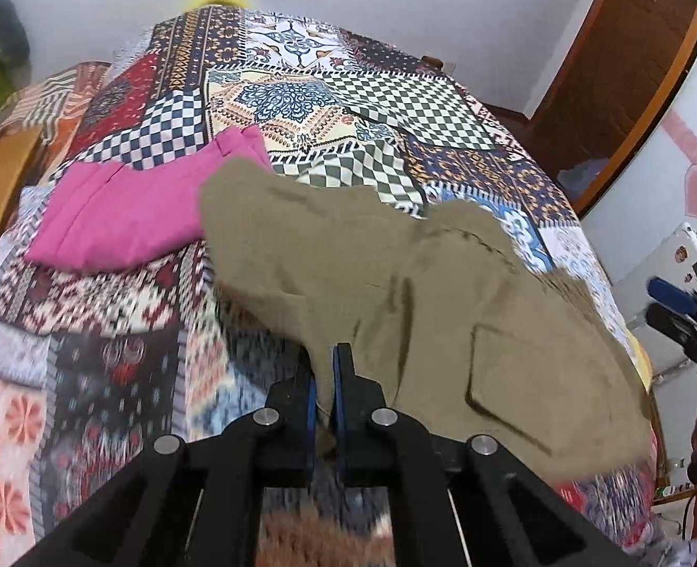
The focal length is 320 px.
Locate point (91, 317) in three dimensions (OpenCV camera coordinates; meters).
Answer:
(-0.197, 0.028, 0.190)

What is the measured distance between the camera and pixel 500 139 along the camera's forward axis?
1.500ft

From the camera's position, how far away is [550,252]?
35.2 cm

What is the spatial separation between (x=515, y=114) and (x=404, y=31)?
47.26 inches

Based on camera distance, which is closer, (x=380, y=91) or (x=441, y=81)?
(x=380, y=91)

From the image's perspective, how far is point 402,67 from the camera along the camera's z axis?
19.84 inches

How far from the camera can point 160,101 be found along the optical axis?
0.334m

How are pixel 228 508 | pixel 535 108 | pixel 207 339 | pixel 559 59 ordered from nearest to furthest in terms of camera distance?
pixel 228 508, pixel 207 339, pixel 559 59, pixel 535 108

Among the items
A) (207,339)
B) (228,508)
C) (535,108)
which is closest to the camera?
(228,508)

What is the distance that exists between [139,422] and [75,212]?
0.215 meters

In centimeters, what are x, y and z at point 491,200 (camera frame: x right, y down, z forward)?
(17.7, -9.9, 35.7)

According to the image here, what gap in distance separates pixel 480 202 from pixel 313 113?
0.218 meters

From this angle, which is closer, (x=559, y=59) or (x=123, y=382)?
(x=123, y=382)

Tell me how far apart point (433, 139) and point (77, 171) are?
0.483 m

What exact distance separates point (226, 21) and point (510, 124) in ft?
6.956

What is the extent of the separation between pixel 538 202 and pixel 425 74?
1.084 ft

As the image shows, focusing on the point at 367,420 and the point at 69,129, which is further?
the point at 69,129

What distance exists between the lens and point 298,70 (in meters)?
0.447

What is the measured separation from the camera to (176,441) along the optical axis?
6.1 cm

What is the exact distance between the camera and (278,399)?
8.5cm

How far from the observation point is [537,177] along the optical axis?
1.353ft

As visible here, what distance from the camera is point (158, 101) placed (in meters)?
0.335

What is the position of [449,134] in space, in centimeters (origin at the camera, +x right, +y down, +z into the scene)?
(16.2, -23.1, 44.8)
